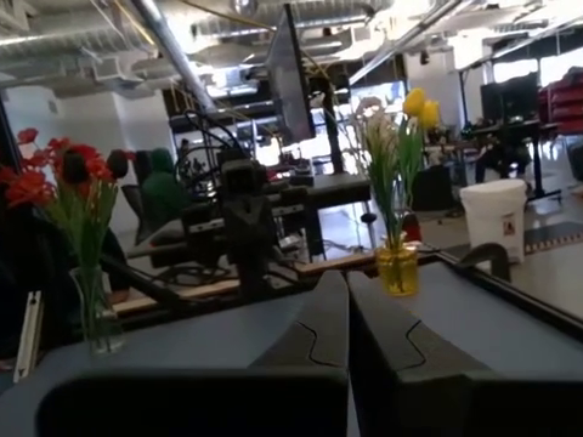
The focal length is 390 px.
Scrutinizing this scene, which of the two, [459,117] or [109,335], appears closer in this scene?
[109,335]

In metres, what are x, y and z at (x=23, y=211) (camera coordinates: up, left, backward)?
(0.011, 0.449, -0.679)

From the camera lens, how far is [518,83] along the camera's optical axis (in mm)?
3786

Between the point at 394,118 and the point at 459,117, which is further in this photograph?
the point at 459,117

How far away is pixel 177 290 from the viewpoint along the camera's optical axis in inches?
36.63

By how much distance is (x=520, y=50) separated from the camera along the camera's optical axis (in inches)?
190.69

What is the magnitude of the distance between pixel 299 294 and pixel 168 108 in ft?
16.38

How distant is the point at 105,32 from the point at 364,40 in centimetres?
301.7

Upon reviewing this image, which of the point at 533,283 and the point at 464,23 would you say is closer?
the point at 533,283

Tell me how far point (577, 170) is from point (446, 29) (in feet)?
7.66

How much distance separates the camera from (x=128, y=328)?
0.73 m

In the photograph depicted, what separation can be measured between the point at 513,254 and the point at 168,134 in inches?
167.12

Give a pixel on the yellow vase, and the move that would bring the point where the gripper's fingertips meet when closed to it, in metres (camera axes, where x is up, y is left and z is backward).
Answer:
(398, 270), offset (-0.066, -0.162, -0.536)

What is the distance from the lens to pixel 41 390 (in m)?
0.56

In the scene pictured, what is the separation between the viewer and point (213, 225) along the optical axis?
588 millimetres

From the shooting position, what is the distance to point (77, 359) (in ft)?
2.12

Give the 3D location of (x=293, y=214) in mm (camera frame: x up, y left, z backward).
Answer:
(7, -4, -611)

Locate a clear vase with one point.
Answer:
[96, 315]

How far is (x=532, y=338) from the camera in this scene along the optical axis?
45.8 centimetres

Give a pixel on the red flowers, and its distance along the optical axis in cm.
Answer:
(63, 171), 55.8 cm
